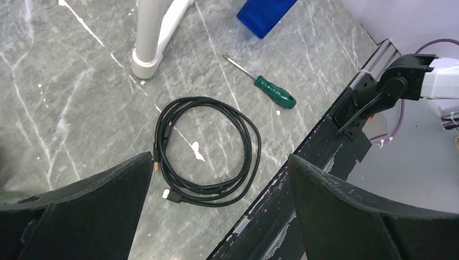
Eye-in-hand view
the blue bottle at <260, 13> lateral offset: right: 5.7cm
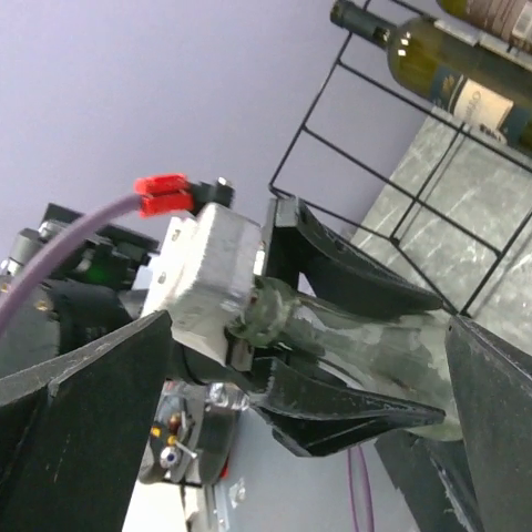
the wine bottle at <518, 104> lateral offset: right: 18.3cm
